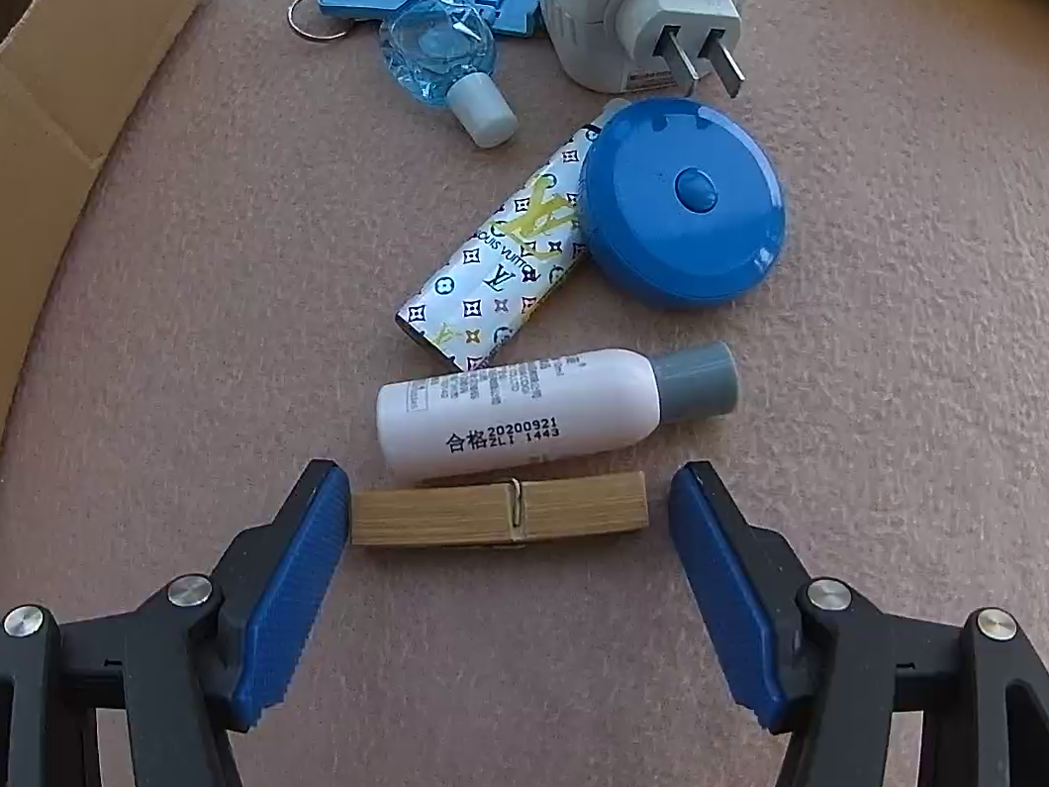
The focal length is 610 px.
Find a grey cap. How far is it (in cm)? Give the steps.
Location: (700, 382)
Edges: (690, 348), (702, 417)
Apparent span = sqrt((702 - 690)^2 + (417 - 348)^2) = 70 px
Real span: about 1.4 cm
Depth = focal length * real span / apparent span = 610 * 1.4 / 70 = 12.2 cm
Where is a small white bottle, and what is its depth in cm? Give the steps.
Location: (545, 409)
Edges: (378, 437), (737, 377)
Apparent span = sqrt((737 - 378)^2 + (437 - 377)^2) = 364 px
Real span: about 7.0 cm
Depth = focal length * real span / apparent span = 610 * 7.0 / 364 = 11.7 cm
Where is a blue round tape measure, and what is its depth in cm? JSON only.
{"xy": [683, 203], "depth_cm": 12.5}
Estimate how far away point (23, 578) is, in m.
0.121
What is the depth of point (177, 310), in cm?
14.8
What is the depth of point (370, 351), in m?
0.138
